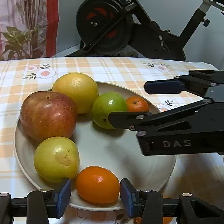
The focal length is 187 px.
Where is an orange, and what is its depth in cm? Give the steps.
Position in the image: (97, 188)
Opposite edges: (93, 204), (102, 167)
Size in the image = sqrt((102 - 93)^2 + (204 - 167)^2) = 38 px
Real size ≈ 3.5 cm
Depth = focal length * real size / size in the image = 187 * 3.5 / 38 = 17.2 cm
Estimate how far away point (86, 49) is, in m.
1.369
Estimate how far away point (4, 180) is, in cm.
19.1
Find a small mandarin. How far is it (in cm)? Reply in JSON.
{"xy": [136, 104], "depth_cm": 24.6}
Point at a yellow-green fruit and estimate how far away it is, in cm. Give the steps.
Position in the image: (56, 159)
Opposite edges: (34, 167), (78, 152)
Size in the image = sqrt((78 - 34)^2 + (167 - 152)^2) = 46 px
Real size ≈ 4.5 cm
Depth = focal length * real size / size in the image = 187 * 4.5 / 46 = 18.3 cm
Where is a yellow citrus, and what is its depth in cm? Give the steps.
Position in the image: (76, 92)
Opposite edges: (62, 76), (93, 103)
Size in the image = sqrt((93 - 62)^2 + (103 - 76)^2) = 41 px
Real size ≈ 5.4 cm
Depth = focal length * real size / size in the image = 187 * 5.4 / 41 = 24.6 cm
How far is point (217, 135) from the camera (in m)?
0.107
